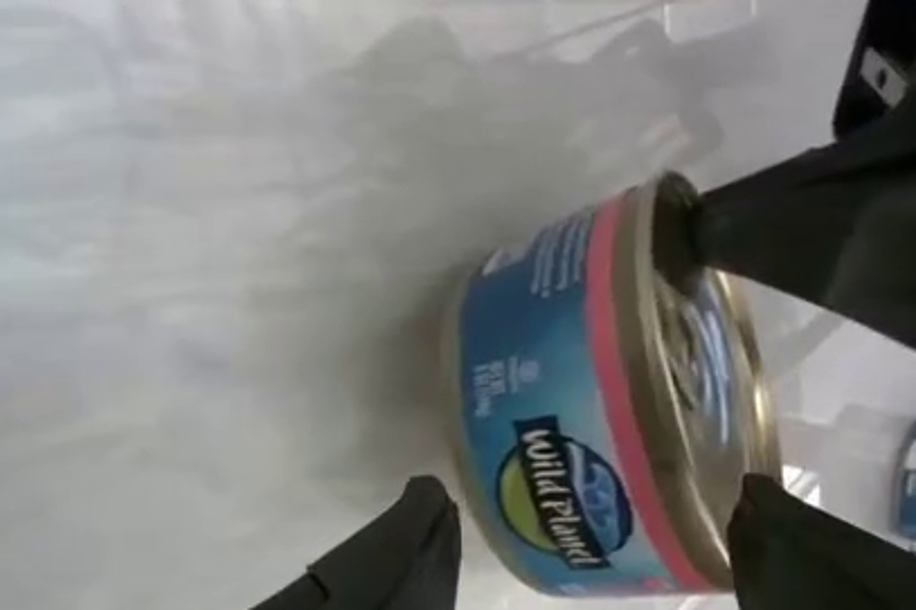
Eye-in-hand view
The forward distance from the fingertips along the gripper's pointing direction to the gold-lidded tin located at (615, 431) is 1.4 cm.
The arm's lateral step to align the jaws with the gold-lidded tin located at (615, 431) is 0.5 cm to the right.
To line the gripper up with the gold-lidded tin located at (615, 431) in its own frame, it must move 0.8 cm up.
